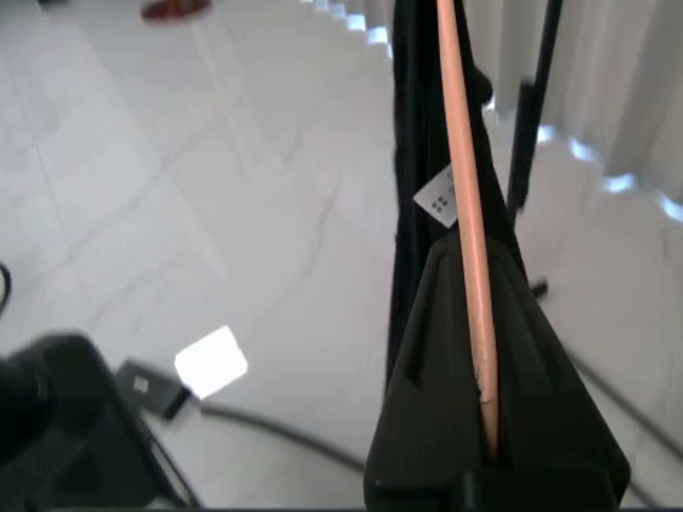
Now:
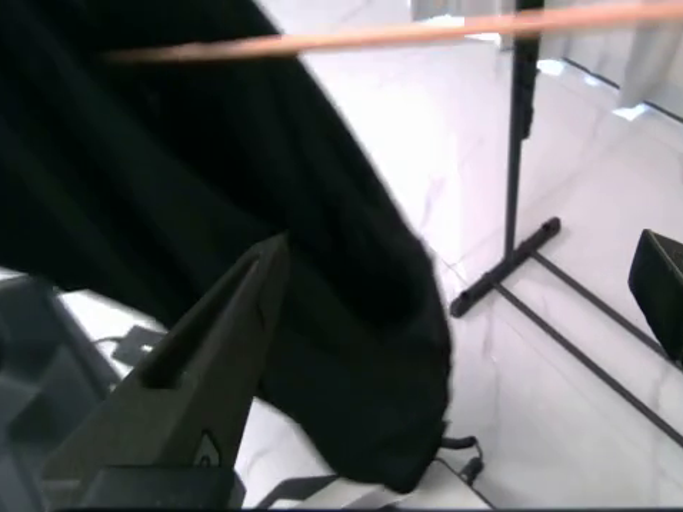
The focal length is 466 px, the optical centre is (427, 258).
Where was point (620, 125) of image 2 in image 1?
[608, 191]
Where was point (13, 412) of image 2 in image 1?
[60, 465]
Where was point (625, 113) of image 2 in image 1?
[612, 181]
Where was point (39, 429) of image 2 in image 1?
[83, 482]
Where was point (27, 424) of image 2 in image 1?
[73, 476]
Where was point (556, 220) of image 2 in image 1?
[543, 281]
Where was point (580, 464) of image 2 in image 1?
out of view
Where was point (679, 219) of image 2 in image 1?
[658, 287]
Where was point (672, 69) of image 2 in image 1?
[656, 146]
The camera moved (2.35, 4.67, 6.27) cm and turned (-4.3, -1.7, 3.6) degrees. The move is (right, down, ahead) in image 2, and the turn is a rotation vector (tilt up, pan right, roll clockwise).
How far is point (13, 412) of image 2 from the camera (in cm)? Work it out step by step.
Match in image 1: (60, 465)
Lens distortion: too large to triangulate
Depth ~ 33.8 cm
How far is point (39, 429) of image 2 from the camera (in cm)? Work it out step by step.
Match in image 1: (83, 482)
Lens distortion: too large to triangulate
Depth ~ 33.0 cm
